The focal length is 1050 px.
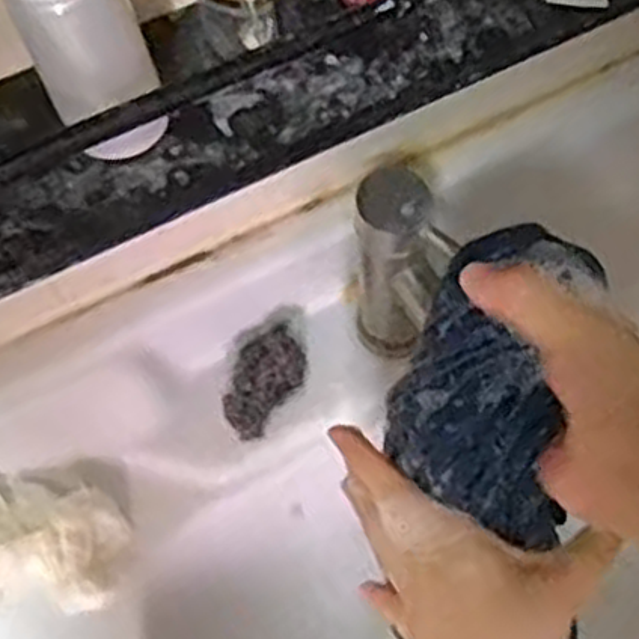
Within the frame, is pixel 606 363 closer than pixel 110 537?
Yes

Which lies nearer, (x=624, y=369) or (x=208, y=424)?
(x=624, y=369)

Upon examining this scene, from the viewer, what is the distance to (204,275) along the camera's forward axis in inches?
28.54

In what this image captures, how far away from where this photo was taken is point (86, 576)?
707 mm

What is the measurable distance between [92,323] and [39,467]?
0.105 metres

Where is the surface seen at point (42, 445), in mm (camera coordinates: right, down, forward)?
(-179, 82, 725)

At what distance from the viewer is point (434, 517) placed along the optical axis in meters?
0.449

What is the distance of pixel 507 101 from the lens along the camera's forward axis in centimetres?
76.4

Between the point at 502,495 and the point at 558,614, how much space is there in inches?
2.16

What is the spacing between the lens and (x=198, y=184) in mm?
471

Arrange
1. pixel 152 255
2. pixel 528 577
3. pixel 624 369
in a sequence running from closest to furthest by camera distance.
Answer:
pixel 624 369 → pixel 528 577 → pixel 152 255

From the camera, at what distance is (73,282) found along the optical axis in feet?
2.266

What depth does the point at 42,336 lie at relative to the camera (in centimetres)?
69.8

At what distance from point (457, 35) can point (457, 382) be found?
0.582 ft

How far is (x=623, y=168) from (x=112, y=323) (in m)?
0.388

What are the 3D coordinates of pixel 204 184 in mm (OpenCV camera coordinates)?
(-50, -60, 471)

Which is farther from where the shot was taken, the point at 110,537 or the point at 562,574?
the point at 110,537

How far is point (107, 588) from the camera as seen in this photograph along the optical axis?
27.79 inches

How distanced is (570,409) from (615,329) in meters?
0.036

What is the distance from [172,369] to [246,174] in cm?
29.7

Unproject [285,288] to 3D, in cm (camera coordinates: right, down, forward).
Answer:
(-2.3, -2.2, 75.9)

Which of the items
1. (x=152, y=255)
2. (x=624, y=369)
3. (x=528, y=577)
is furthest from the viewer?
(x=152, y=255)

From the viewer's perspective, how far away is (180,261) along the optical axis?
713 millimetres
